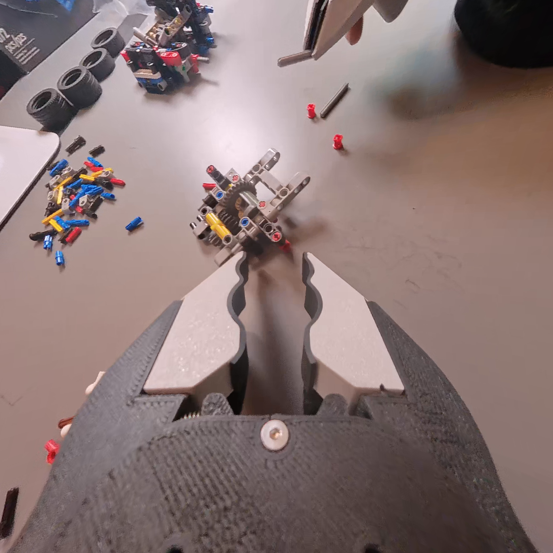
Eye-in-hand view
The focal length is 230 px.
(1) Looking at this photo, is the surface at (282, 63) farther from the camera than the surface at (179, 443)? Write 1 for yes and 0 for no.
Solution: 1
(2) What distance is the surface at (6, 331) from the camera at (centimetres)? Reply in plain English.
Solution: The estimated depth of the surface at (6, 331) from the camera is 19.9 cm.
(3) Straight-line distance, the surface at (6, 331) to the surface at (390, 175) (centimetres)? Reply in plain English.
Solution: A straight line from the surface at (6, 331) to the surface at (390, 175) would be 33.8 cm long.
